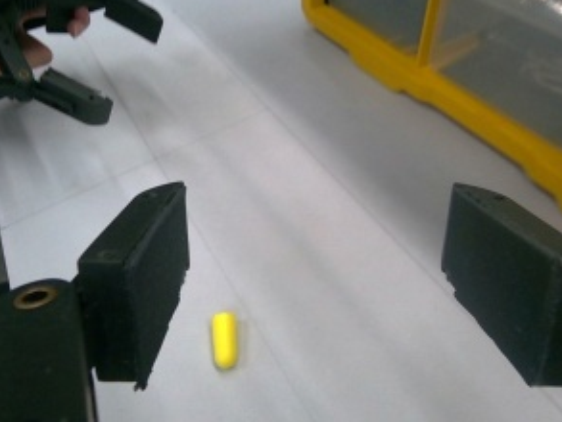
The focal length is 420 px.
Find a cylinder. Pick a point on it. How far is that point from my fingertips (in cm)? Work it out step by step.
Where the fingertips would meet: pixel (312, 215), depth: about 11.2 cm
Cylinder: pixel (223, 338), depth: about 19.7 cm
Forward = object depth - fingertip depth = 19.7 - 11.2 = 8.5 cm
Right of the fingertips: about -3.5 cm
Down from the fingertips: about 6.3 cm
Total distance = sqrt(forward^2 + right^2 + down^2) = sqrt(8.5^2 + (-3.5)^2 + 6.3^2) = 11.1 cm
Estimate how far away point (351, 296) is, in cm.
21.9
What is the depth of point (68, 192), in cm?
27.8
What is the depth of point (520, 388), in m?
0.185
